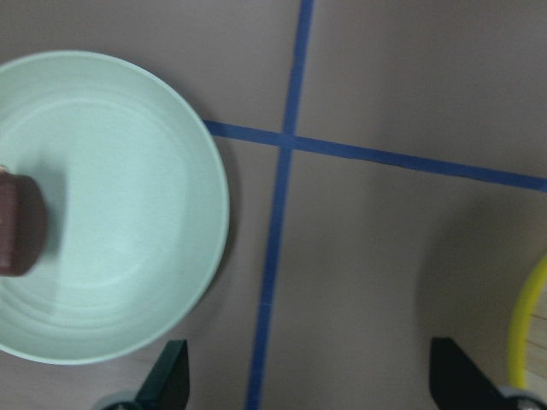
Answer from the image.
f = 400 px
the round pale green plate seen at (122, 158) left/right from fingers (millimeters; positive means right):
-118
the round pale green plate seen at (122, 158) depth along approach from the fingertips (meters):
0.12
